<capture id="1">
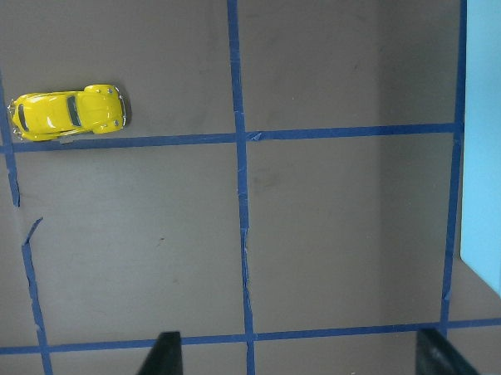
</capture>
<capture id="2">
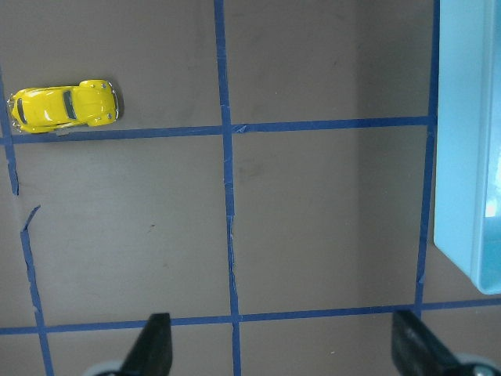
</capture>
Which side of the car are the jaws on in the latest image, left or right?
right
